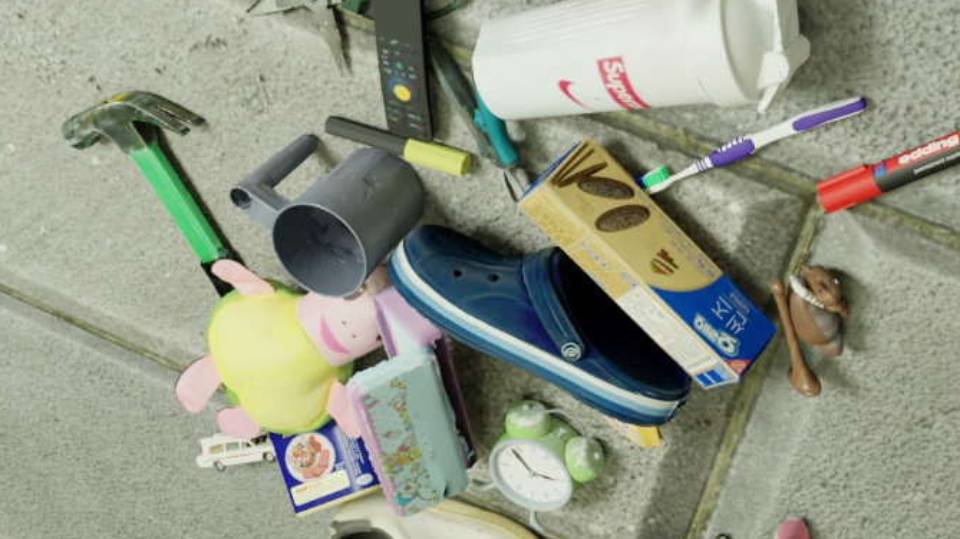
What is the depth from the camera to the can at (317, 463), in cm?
120.8
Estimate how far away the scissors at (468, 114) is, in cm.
97.8
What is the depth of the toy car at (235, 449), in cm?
129.6
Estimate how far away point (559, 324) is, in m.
0.963
